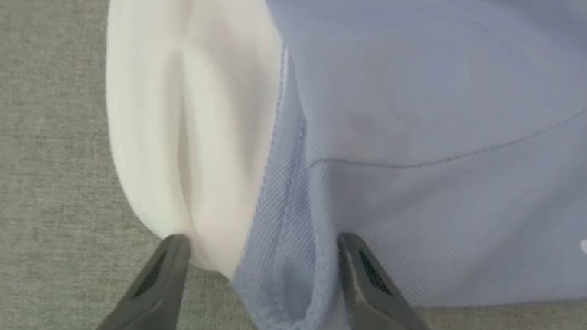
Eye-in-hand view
<question>which one closer to camera, pixel 565,227 or pixel 40,308? Return JSON.</question>
<answer>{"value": "pixel 40,308"}</answer>
<question>What's the distance from my viewpoint to pixel 369,263 in centimetres? Return JSON.</question>
<answer>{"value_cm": 9}</answer>
<question>For this image, determine the depth of pixel 423,132. Answer in centimetres. Return JSON.</question>
<answer>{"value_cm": 13}</answer>
<question>As seen in the photo, which lies farther from the camera: pixel 83,11 or pixel 227,134? Return JSON.</question>
<answer>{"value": "pixel 83,11"}</answer>
